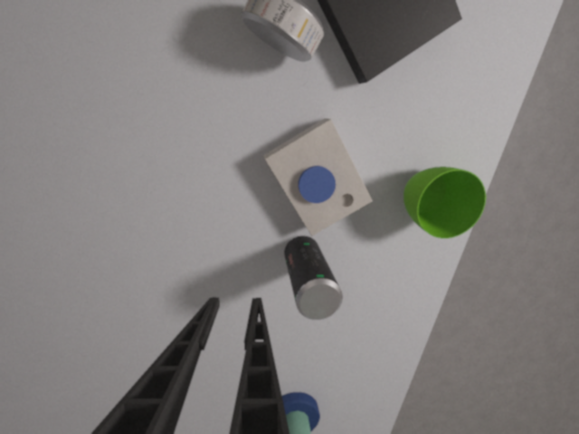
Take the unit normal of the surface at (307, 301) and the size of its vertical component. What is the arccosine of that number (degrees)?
0

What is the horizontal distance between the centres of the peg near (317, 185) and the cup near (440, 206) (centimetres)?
16.9

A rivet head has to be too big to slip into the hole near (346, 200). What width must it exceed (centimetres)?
1.8

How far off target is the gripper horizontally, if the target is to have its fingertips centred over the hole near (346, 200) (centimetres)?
13.5

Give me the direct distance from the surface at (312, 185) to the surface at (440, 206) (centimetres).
20.7

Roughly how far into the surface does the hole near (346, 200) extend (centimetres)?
1.0

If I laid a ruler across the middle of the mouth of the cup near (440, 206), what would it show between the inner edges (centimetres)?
8.8

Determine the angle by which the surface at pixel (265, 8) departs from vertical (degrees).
61

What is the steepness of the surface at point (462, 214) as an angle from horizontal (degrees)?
83

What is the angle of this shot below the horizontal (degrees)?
70

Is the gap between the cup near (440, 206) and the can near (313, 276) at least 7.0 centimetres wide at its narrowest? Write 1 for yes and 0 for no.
1

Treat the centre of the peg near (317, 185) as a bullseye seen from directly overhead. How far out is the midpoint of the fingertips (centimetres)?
9.2

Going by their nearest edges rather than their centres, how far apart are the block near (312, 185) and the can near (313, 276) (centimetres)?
1.2

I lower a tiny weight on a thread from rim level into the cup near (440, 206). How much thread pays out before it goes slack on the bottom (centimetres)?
6.5

